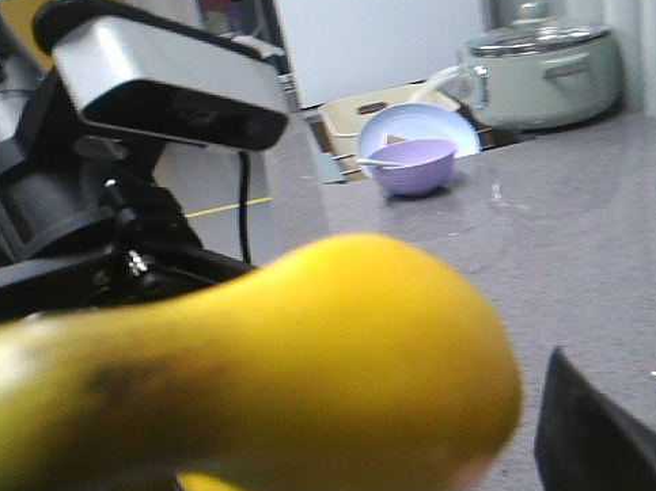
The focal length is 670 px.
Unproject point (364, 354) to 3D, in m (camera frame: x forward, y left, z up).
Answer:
(0.070, -0.004, -0.012)

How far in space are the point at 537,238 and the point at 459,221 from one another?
0.107m

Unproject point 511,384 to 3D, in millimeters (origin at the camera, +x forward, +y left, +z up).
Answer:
(82, -23, -17)

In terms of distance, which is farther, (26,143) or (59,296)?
(26,143)

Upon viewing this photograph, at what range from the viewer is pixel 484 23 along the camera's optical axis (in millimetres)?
1446

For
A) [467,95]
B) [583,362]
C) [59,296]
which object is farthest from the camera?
[467,95]

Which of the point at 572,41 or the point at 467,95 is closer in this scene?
the point at 572,41

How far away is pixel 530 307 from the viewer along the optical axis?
599mm

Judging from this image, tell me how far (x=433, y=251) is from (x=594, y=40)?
19.20 inches

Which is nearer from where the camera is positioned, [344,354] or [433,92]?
[344,354]

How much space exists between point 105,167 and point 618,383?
41.0 cm

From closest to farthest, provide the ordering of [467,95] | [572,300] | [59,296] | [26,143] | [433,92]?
[59,296], [26,143], [572,300], [467,95], [433,92]

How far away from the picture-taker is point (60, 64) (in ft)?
0.594

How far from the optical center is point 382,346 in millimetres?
72

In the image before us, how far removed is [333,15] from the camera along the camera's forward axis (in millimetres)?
1505

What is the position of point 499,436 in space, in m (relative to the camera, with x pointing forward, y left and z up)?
(0.081, -0.021, -0.023)

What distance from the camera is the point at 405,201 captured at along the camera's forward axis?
35.31 inches

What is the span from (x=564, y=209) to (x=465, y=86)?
0.454 metres

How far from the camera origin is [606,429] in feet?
0.300

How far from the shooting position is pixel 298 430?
2.65 inches

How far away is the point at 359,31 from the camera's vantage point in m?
1.513

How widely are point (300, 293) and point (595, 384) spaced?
47.2 cm

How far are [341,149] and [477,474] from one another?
1.123 metres
